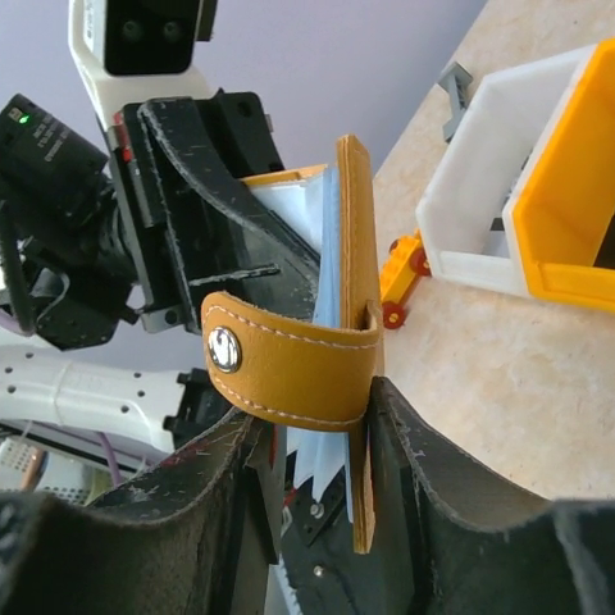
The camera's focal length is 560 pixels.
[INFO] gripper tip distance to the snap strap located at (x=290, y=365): 4 cm
